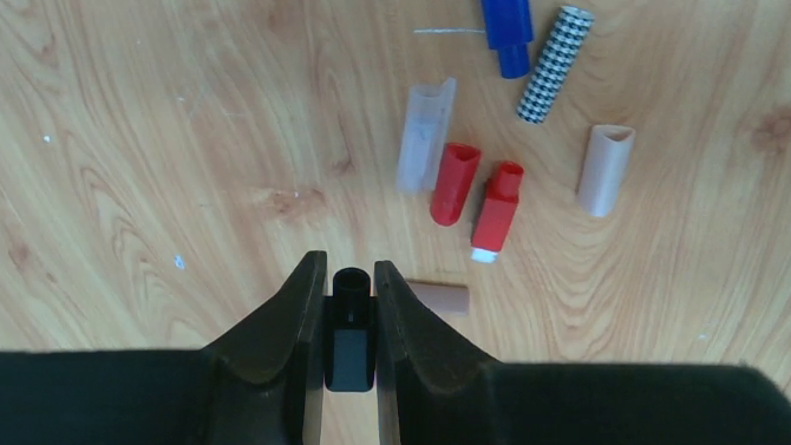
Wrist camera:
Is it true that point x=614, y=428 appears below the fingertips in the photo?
Yes.

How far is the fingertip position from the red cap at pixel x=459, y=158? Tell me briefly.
The gap is 2.3 in.

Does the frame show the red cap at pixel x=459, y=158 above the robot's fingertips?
Yes.

